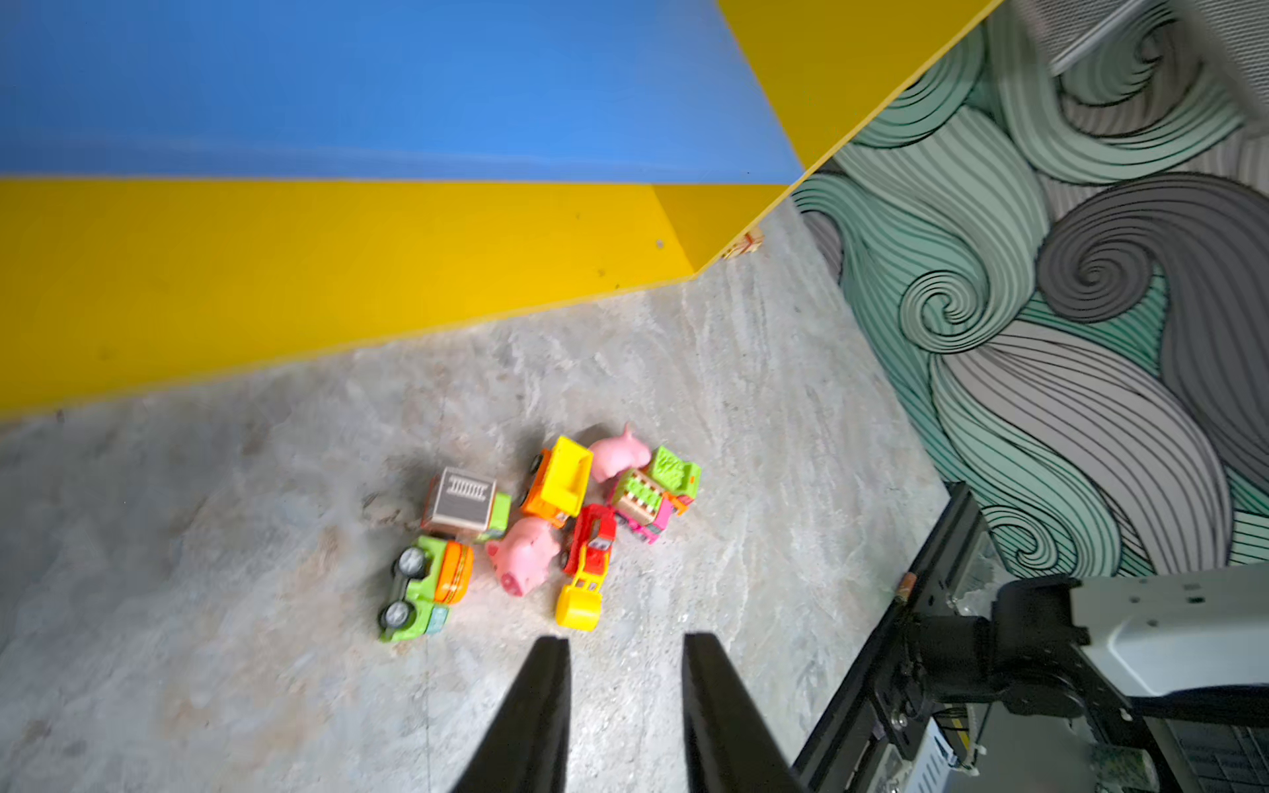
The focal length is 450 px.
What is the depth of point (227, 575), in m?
0.203
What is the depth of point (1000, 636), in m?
0.376
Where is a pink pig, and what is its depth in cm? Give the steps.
Location: (522, 554)
Edges: (498, 575), (552, 535)
Span in the image = sqrt((552 - 498)^2 + (575 - 535)^2) = 67 px
Real span: about 3.6 cm
Distance = focal length * real span / span in the image = 450 * 3.6 / 67 = 24.2 cm
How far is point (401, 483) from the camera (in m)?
0.254
